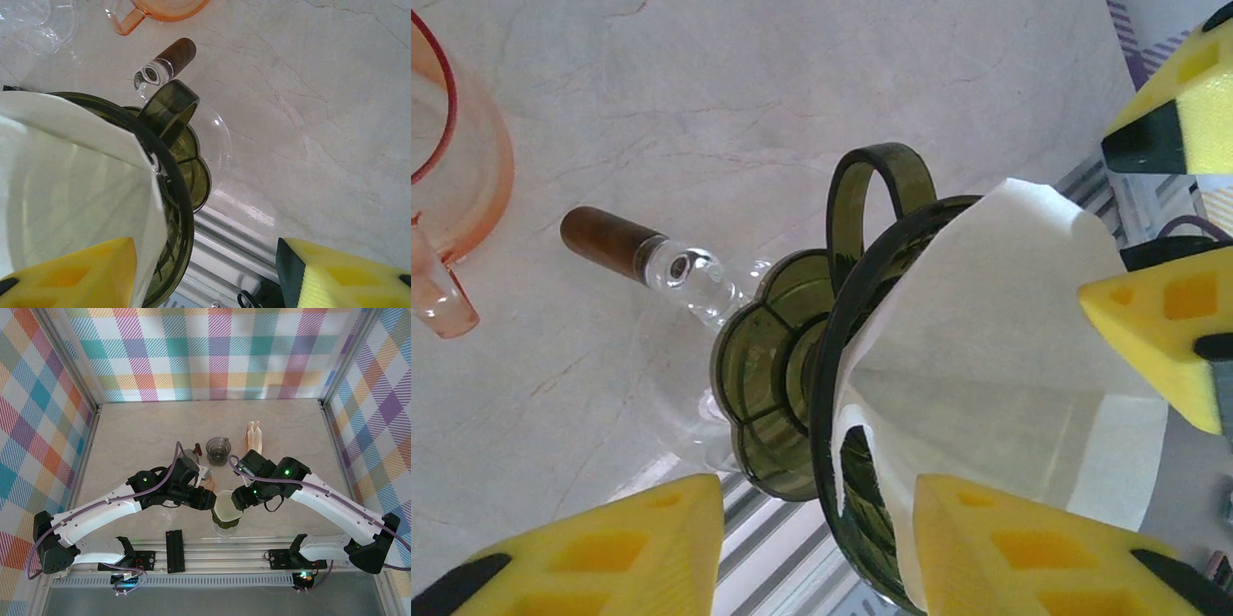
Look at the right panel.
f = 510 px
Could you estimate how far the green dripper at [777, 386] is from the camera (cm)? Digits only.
17.9
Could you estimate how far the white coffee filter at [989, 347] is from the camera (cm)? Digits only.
11.7
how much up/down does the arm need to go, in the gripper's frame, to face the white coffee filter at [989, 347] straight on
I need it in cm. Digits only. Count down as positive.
-1.3
